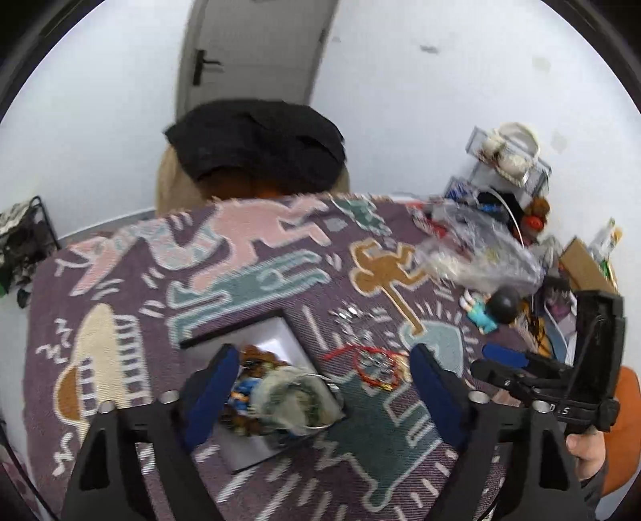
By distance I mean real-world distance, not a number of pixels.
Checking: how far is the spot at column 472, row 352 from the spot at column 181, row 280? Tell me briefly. It's about 16.7 inches.
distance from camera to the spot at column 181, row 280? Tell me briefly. That's 11.2 inches.
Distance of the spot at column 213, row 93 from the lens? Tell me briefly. 40.6 inches from the camera.
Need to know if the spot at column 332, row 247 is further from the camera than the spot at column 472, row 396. yes
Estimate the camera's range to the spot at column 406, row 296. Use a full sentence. The camera is 14.2 inches from the spot at column 406, row 296.
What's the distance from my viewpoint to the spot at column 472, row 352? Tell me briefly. 12.3 inches from the camera.
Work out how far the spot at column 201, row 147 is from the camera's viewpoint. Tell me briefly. Around 16.8 inches.
